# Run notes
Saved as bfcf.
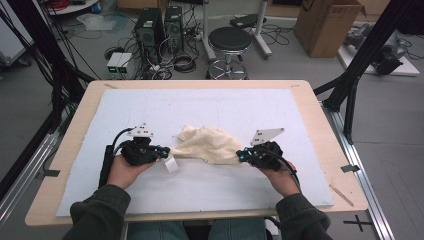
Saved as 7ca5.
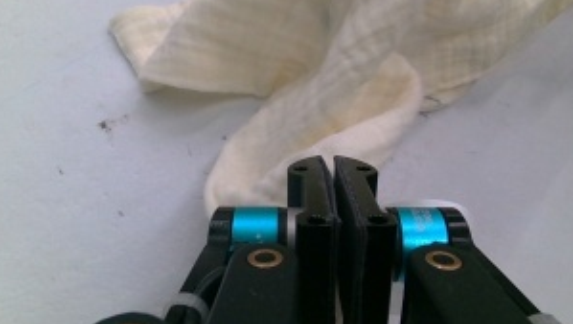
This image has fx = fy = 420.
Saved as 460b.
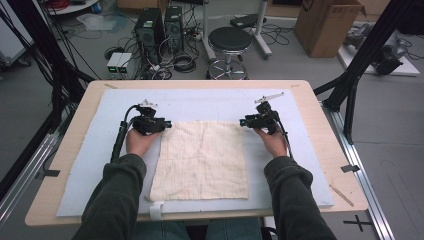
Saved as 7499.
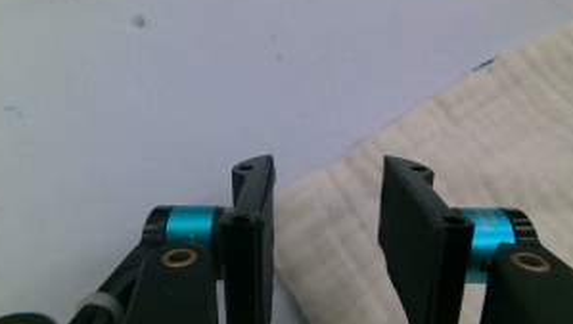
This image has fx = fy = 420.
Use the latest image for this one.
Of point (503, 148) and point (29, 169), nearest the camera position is point (29, 169).
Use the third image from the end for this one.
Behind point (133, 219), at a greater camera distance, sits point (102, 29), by 5.1 centimetres.
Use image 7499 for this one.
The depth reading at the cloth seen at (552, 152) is 16.2 centimetres.
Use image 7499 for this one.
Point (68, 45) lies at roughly 15.9 centimetres from the camera.
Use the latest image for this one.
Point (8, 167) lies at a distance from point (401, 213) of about 11.8 centimetres.
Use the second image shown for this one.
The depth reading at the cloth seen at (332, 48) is 17.4 centimetres.
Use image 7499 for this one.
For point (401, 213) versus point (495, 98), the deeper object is point (495, 98).
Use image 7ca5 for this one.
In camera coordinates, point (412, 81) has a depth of 18.8 centimetres.
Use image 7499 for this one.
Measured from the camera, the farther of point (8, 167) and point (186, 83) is point (186, 83).
